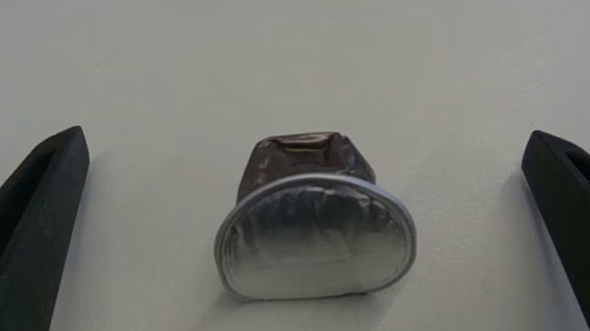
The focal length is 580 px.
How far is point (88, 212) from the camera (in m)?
0.135
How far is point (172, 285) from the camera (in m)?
0.124
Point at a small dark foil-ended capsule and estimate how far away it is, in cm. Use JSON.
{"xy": [316, 241], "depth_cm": 10.2}
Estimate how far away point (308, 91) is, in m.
0.152
